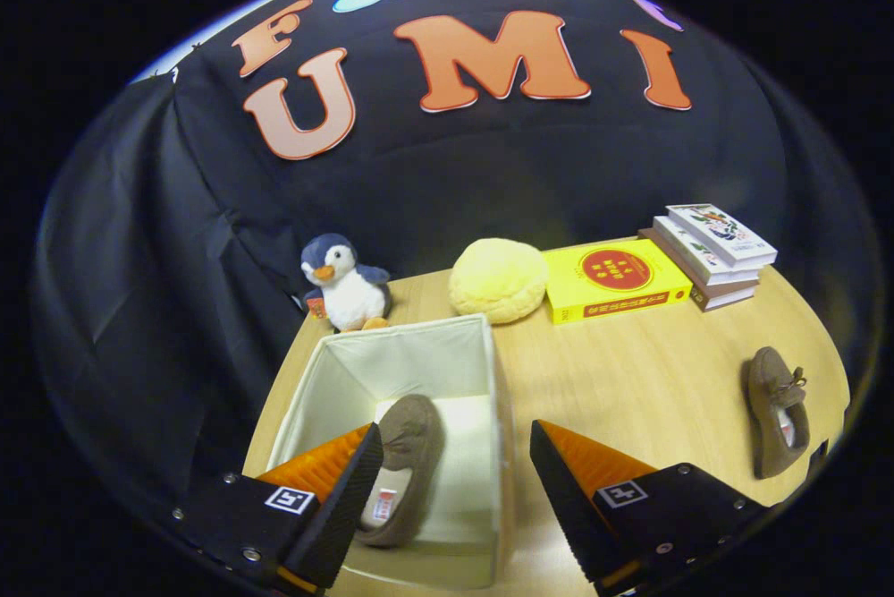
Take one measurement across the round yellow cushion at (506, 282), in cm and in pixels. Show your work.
Physical span ≈ 15.2 cm
Edges: (452, 269), (544, 292)
Span in pixels = √((544 − 452)² + (292 − 269)²) = 95 px
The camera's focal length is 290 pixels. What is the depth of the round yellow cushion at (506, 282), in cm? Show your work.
Depth = focal length × physical span ÷ span in pixels = 290 × 15.2 ÷ 95 = 46.4 cm
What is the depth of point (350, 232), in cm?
70.8
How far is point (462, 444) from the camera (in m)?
0.321
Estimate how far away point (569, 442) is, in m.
0.111
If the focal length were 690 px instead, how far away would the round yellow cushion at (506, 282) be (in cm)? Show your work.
Depth = focal length × physical span ÷ span in pixels = 690 × 15.2 ÷ 95 = 110.4 cm
